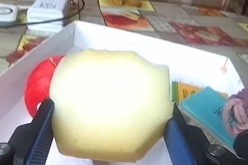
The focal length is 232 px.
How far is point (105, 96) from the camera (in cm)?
10.7
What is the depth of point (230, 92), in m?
0.265
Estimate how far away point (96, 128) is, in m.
0.101
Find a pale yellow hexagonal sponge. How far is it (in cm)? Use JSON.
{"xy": [111, 102], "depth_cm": 10.6}
